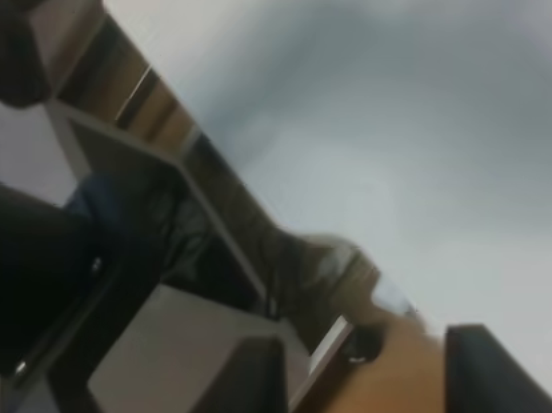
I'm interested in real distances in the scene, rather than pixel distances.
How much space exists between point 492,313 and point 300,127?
0.18m

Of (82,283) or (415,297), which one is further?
(82,283)

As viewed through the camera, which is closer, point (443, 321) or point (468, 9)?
point (443, 321)

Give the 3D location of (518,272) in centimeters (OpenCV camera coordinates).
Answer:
(8.6, 2.3, 28.2)

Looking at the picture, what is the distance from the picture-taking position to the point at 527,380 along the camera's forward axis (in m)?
0.10

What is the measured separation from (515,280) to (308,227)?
13.3 centimetres

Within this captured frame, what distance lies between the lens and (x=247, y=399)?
0.10 meters

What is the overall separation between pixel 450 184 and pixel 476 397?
24.1cm

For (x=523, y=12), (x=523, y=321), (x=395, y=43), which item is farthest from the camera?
(x=395, y=43)

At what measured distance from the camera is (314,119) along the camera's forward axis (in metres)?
0.42

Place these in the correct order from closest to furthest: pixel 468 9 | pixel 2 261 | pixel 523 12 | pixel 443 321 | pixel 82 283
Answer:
pixel 443 321 → pixel 523 12 → pixel 468 9 → pixel 2 261 → pixel 82 283

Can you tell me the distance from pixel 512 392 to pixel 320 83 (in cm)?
34.7

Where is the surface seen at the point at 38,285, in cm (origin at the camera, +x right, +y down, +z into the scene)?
(-14.3, 4.7, 50.0)

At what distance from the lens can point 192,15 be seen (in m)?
0.56

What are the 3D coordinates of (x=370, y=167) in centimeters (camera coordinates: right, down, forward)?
(4.4, -1.8, 37.4)

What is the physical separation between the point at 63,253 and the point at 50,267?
1.4 cm

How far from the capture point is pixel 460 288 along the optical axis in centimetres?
30.0

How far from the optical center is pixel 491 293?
288 mm

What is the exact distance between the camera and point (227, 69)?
507 mm

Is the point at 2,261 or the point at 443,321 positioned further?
the point at 2,261

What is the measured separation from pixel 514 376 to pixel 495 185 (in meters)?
0.22

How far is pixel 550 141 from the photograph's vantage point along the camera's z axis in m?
0.30

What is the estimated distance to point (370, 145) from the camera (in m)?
0.38
